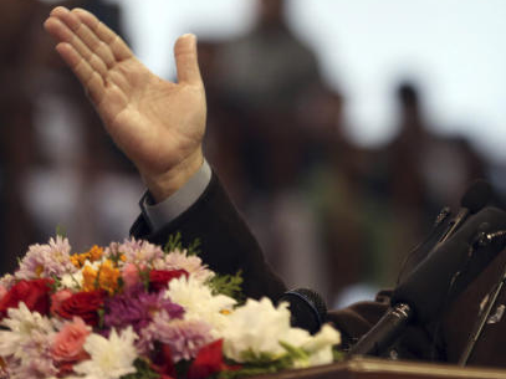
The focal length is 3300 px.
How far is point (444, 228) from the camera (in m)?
5.023
